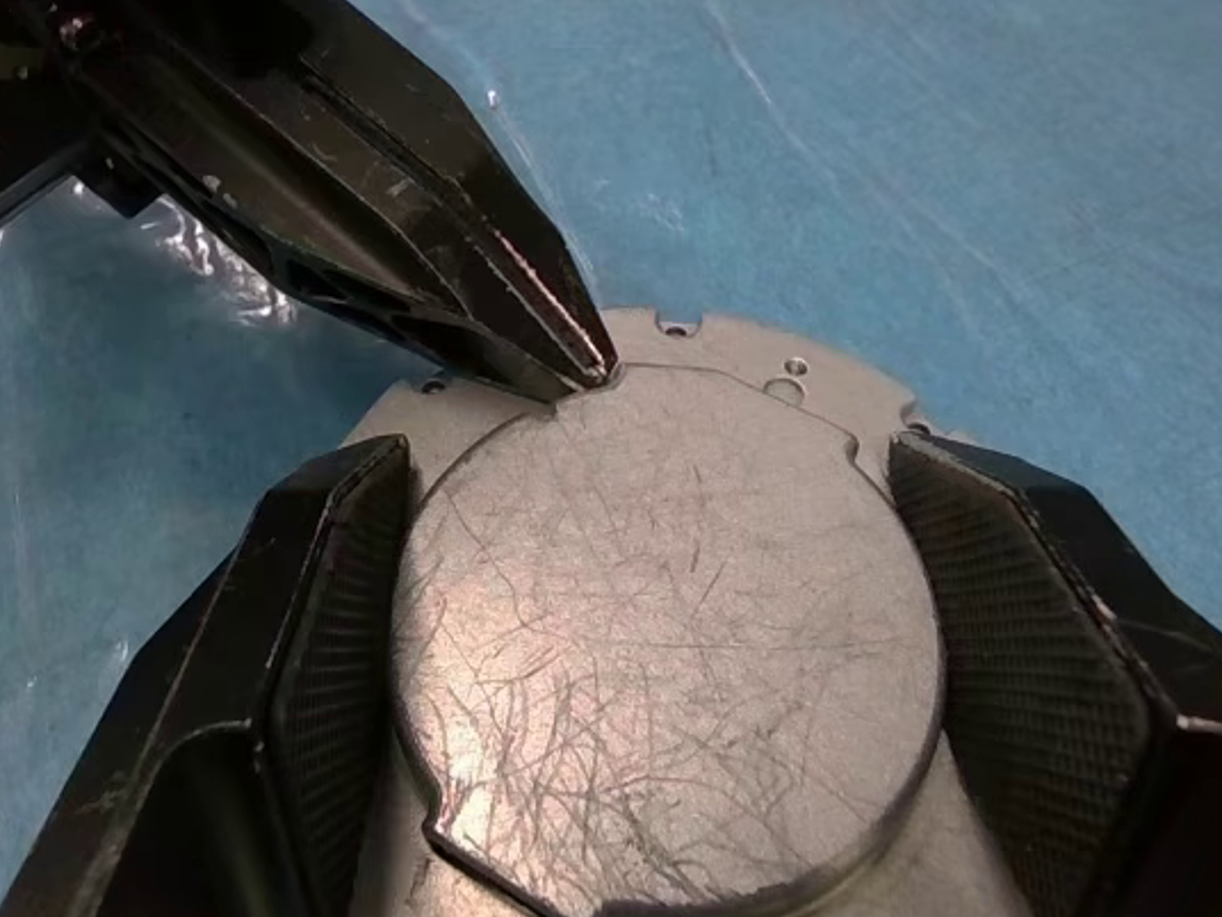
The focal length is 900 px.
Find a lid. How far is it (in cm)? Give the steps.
Position in the image: (660, 617)
Edges: (404, 714), (920, 569)
Span in the image = √((920 − 404)² + (714 − 569)²) = 536 px
True span ≈ 5.0 cm
Distance from the camera = focal length × true span ÷ span in the image = 900 × 5.0 ÷ 536 = 8.4 cm
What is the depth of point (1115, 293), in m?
0.16
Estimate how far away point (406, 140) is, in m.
0.10
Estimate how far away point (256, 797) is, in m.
0.06
